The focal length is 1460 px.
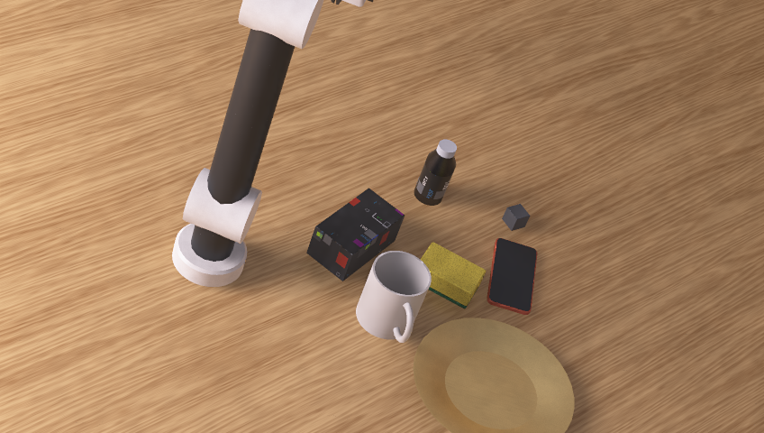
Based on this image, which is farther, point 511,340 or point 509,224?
point 509,224

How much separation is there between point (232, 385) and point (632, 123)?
40.33 inches

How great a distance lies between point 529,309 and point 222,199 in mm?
532

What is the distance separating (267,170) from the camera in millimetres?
2346

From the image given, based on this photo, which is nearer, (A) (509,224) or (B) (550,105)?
(A) (509,224)

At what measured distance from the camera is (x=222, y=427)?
6.484 ft

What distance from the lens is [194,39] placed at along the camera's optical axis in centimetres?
252.6

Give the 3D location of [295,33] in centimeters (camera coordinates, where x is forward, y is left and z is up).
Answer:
(186.6, 11.0, 23.3)

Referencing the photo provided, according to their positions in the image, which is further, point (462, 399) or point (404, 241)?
point (404, 241)

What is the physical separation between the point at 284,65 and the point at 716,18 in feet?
4.519

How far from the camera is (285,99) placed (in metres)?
2.479

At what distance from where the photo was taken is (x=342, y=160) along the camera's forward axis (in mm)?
2412

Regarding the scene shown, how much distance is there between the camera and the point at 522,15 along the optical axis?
9.307ft

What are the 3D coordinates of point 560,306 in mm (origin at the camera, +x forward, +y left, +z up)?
(2309, -282, -142)

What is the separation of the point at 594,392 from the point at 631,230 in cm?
38.4

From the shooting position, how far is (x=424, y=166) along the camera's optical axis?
2.357 m

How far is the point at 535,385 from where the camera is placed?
2172mm

